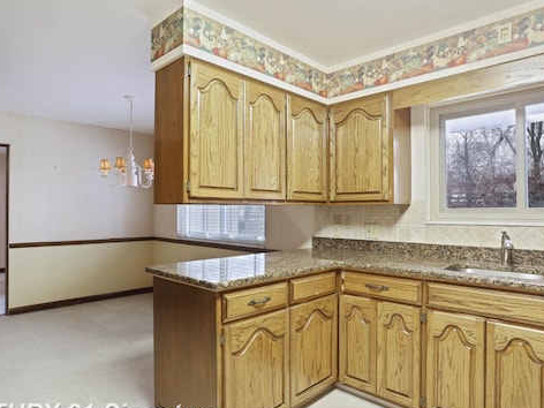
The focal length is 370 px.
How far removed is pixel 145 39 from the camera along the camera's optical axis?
2633mm

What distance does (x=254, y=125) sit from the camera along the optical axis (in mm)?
2506

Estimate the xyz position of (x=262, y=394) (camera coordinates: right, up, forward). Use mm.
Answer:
(-53, -1049, 2030)

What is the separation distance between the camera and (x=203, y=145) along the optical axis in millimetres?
2192

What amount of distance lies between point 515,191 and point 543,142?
35cm

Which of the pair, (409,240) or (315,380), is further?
(409,240)

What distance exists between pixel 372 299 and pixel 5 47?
10.3 ft

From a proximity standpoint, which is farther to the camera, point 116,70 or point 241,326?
point 116,70

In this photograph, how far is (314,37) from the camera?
2580 millimetres

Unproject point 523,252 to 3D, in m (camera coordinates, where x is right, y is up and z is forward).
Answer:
(1.58, -0.31, 2.32)

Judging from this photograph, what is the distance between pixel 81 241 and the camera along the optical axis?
200 inches

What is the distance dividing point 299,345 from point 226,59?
1.82 m

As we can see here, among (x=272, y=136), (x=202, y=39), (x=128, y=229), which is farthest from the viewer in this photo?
(x=128, y=229)

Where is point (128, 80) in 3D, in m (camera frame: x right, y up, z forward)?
(-1.31, 1.13, 3.43)

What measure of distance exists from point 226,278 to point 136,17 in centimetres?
170

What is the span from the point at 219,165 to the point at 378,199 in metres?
1.21

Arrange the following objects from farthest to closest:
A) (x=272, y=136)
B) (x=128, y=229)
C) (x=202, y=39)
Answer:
(x=128, y=229) → (x=272, y=136) → (x=202, y=39)

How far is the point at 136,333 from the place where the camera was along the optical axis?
381 centimetres

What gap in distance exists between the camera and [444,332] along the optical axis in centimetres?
206

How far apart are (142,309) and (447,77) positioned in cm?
423

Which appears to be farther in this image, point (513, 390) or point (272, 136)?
point (272, 136)

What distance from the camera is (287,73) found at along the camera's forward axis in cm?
276

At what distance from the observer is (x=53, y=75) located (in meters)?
3.29
